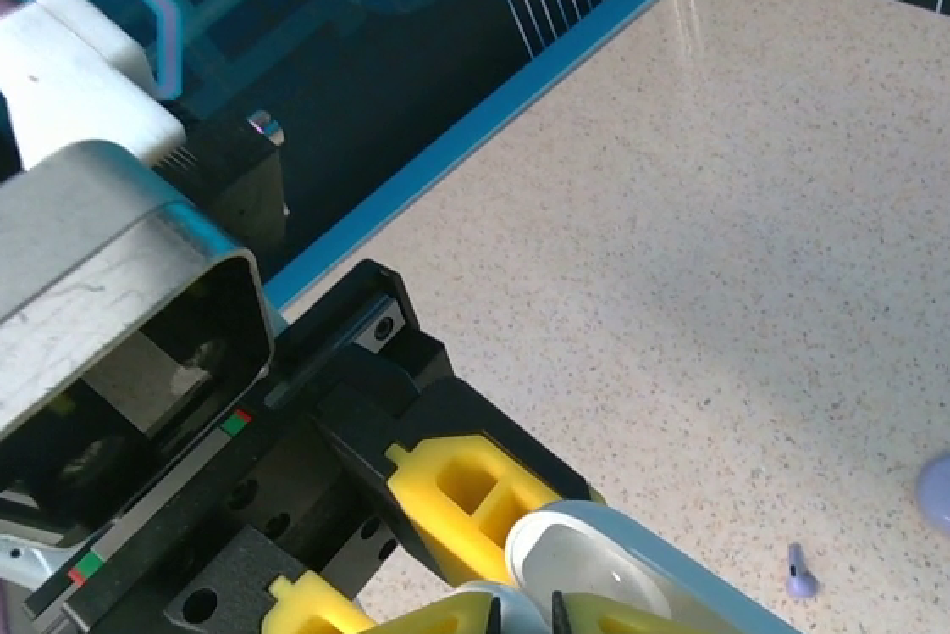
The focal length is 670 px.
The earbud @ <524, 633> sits 0.2cm from the gripper's fingertips.
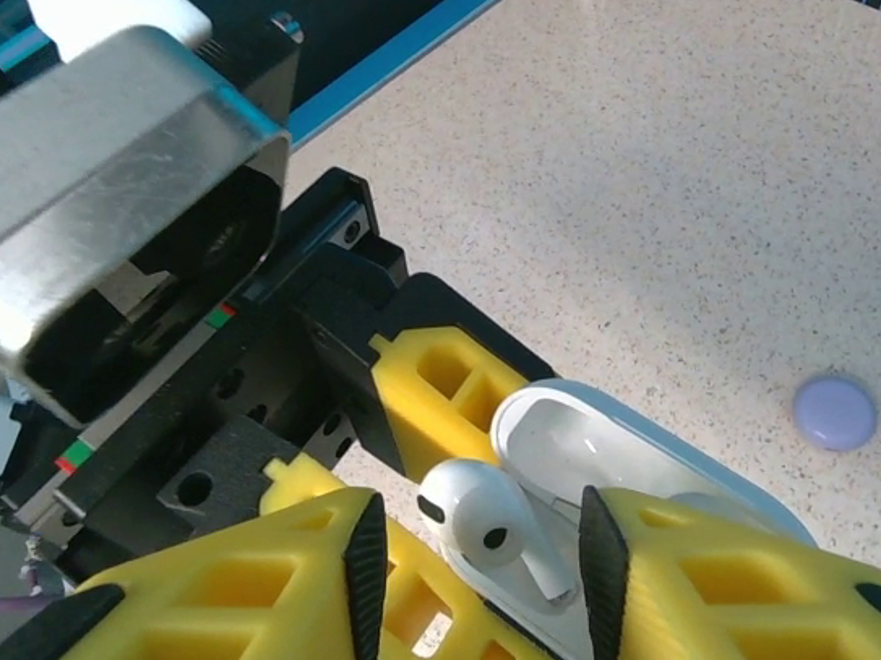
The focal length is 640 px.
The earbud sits 0.4cm from the gripper's fingertips.
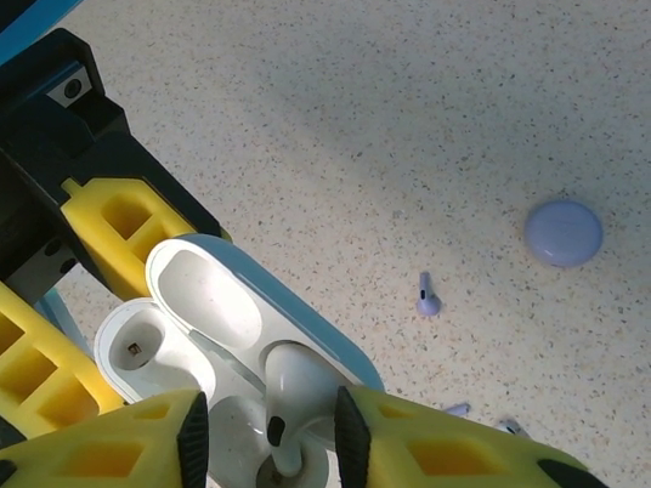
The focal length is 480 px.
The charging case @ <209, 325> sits 2.2cm from the gripper's fingertips.
